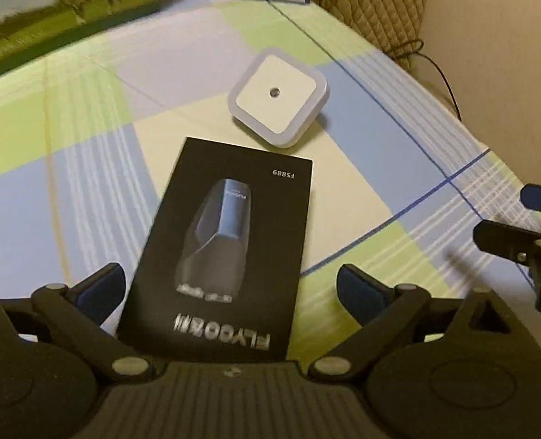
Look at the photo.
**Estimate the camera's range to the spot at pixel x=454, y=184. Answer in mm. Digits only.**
271

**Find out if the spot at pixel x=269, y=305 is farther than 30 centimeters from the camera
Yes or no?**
no

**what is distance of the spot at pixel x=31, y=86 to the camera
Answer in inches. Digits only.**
10.6

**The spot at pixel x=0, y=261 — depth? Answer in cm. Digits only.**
18.4

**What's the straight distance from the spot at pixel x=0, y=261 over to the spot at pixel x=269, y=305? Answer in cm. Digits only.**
18.5

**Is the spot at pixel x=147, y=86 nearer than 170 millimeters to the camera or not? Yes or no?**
no

